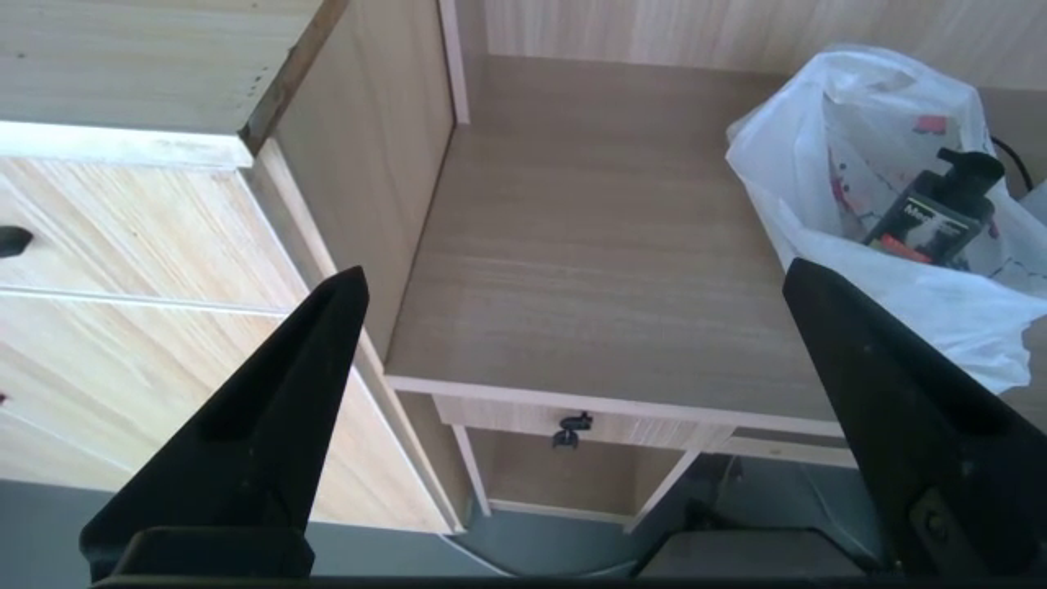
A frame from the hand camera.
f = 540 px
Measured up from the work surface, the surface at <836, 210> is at 15 mm.
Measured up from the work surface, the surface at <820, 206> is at 23 mm.
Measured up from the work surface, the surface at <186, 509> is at 331 mm.
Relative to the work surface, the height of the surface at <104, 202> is 205 mm.
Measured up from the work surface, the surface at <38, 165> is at 227 mm.
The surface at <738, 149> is 66 mm above the work surface.
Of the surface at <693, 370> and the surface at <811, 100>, the surface at <693, 370> is lower.
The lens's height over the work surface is 405 mm.
